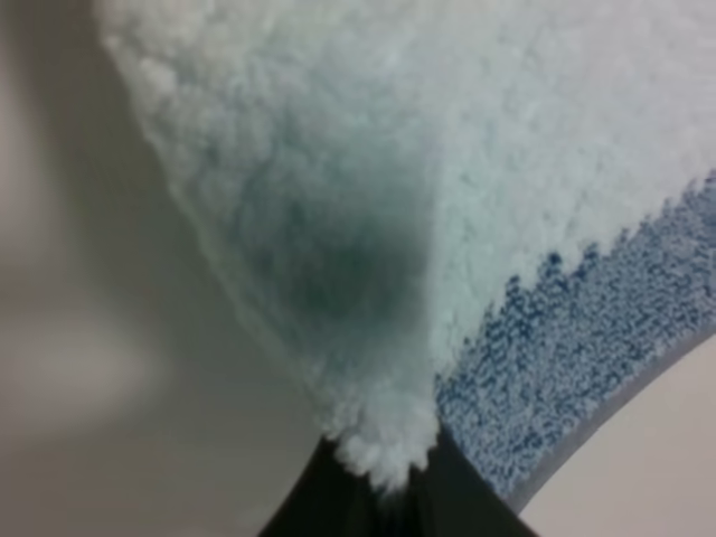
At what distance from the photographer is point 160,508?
0.579 ft

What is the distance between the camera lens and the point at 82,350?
0.478 feet

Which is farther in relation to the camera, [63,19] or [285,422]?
[285,422]

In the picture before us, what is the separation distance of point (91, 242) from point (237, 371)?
4.6 cm

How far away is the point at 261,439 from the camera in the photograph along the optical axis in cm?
17.4

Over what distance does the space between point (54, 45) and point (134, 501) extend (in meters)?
0.112

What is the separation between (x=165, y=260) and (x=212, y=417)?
0.045 metres

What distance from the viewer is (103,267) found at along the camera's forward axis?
13.8cm

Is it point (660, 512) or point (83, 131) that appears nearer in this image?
point (83, 131)

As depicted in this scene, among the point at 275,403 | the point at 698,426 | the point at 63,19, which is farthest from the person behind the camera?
the point at 698,426

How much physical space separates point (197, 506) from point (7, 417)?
5.5 cm

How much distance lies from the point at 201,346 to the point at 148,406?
2.0cm

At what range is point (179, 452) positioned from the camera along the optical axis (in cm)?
16.9

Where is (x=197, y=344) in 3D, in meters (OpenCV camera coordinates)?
(-0.036, 0.017, 0.153)

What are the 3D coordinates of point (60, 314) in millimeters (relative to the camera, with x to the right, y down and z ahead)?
(-61, 9, 140)

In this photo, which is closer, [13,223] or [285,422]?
[13,223]

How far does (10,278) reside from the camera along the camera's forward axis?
133 mm

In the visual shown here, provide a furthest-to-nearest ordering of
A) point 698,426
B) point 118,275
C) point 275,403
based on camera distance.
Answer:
point 698,426
point 275,403
point 118,275

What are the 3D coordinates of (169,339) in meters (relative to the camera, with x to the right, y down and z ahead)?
(-0.042, 0.015, 0.150)

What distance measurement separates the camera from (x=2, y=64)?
113 mm

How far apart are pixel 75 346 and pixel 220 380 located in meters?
0.033

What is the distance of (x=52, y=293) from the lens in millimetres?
137

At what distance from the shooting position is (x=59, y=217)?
0.425 ft
